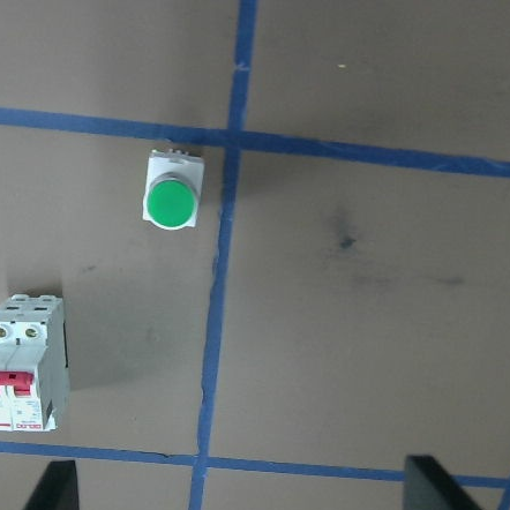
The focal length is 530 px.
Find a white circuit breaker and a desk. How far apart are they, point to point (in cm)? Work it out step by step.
White circuit breaker: at (23, 361), depth: about 29.5 cm
Desk: at (376, 347), depth: about 36.8 cm
Gap across the image: about 21.9 cm
Depth gap = 36.8 - 29.5 = 7.3 cm
Distance = sqrt(gap across the image^2 + depth gap^2) = sqrt(21.9^2 + 7.3^2) = 23.1 cm
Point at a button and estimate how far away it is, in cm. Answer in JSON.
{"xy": [171, 199], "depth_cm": 26.9}
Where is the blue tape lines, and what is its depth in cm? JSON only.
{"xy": [220, 287], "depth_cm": 35.2}
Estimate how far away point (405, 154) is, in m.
0.32
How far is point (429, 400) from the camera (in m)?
0.38
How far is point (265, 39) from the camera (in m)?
0.30
